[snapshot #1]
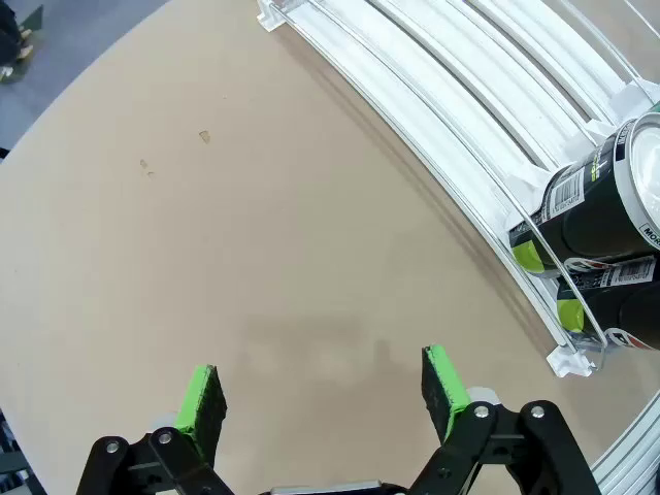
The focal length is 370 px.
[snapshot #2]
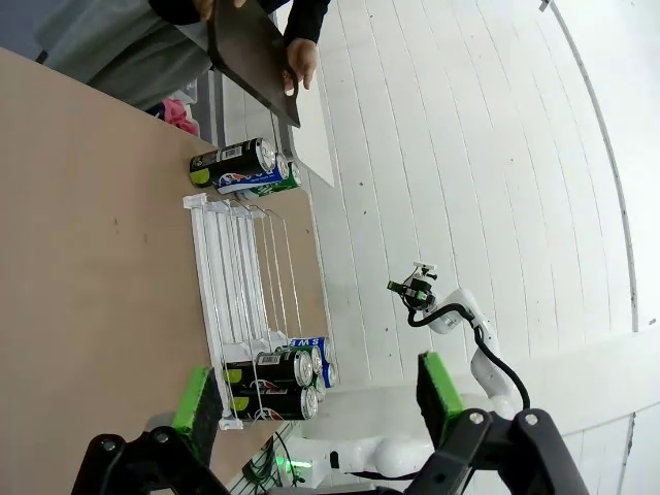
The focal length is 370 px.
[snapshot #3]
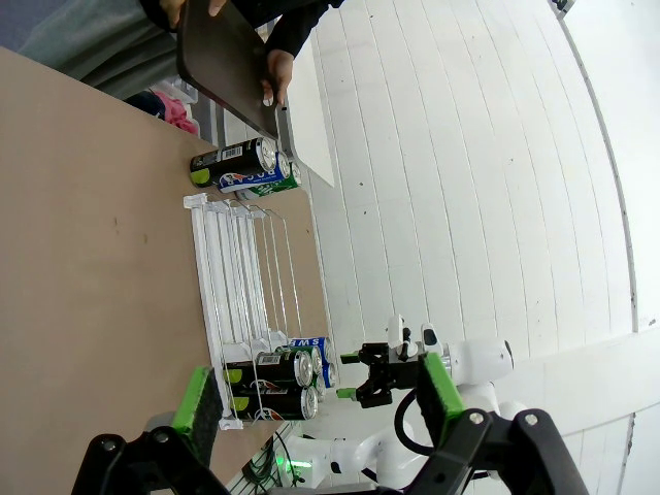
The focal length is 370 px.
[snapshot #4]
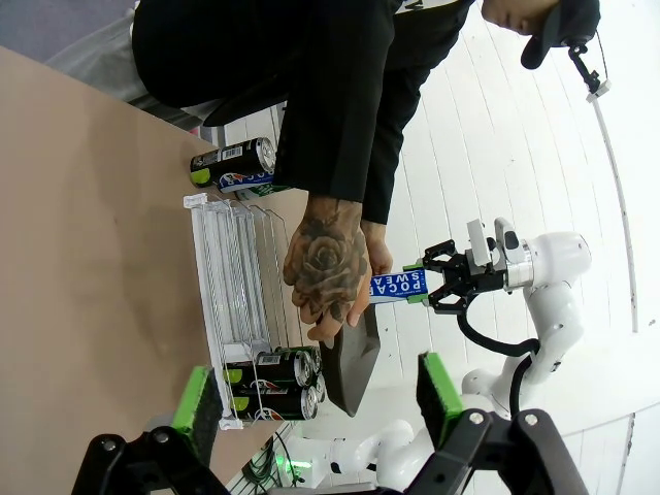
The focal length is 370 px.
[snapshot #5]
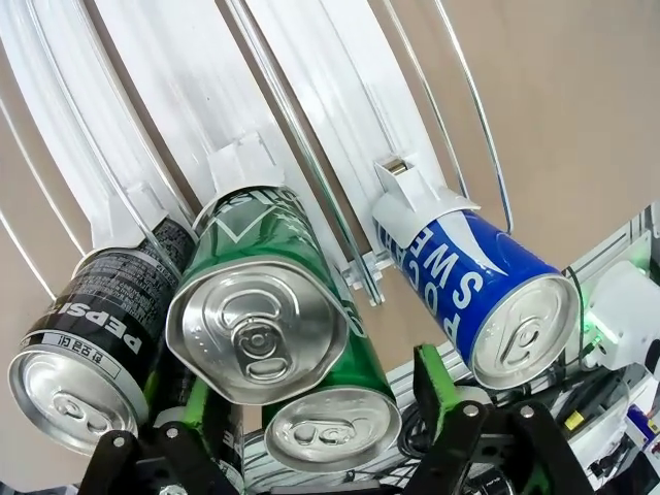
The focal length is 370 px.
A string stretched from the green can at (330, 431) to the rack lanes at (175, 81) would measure 19.4 centimeters.
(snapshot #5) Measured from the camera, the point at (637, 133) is 25.6 centimeters away.
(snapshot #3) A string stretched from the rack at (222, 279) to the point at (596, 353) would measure 215.6 centimeters.
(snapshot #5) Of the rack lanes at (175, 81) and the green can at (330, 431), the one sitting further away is the rack lanes.
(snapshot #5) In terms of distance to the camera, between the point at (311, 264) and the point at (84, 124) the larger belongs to the point at (84, 124).
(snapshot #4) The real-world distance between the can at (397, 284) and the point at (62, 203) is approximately 52.7 centimeters.
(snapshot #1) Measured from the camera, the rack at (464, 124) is 25.1 centimeters away.
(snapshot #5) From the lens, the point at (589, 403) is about 61.3 centimeters away.
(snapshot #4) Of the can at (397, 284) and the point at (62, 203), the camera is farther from the can at (397, 284).
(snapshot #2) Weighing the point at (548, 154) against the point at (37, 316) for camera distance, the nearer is the point at (37, 316).
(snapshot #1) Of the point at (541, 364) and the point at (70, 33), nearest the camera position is the point at (541, 364).
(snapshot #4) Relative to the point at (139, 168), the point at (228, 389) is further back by 10.4 centimeters.
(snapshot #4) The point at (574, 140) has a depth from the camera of 186.3 centimeters.
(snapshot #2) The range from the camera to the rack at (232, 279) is 65.3 centimeters.
